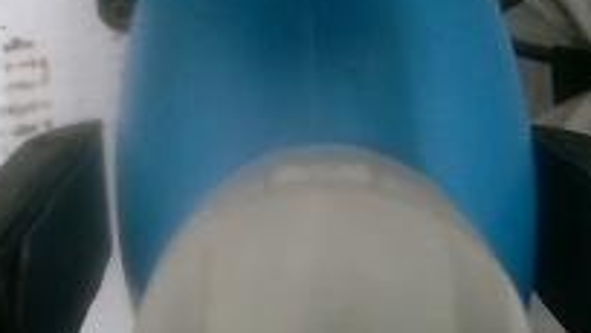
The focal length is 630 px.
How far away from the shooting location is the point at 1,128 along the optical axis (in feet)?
1.08

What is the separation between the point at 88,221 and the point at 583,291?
0.09m

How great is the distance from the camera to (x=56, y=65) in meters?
0.32

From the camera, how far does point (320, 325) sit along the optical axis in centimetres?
4.3

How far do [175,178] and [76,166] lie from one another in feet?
0.17

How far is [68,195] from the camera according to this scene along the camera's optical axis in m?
0.10

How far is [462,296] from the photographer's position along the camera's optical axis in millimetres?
44

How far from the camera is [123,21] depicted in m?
0.09

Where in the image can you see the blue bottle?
(320, 85)

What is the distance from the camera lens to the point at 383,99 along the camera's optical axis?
6.4 cm

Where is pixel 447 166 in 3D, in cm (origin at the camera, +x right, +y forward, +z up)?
(1.6, 6.9, 0.0)

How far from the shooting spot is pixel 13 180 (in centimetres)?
10.0

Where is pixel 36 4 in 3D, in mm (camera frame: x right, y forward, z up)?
(-137, 320, 86)
